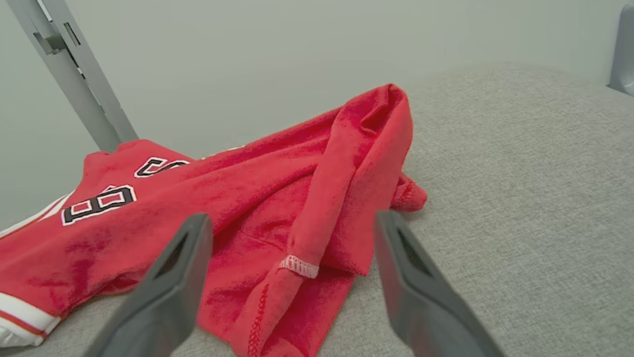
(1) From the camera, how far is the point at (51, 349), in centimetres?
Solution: 22 cm
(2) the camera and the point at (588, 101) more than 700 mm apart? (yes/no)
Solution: No
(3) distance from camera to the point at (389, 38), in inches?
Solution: 28 in
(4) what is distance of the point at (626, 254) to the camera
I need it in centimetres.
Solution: 21 cm
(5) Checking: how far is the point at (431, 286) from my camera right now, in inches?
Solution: 3 in
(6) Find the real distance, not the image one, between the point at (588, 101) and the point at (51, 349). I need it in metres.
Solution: 0.42 m
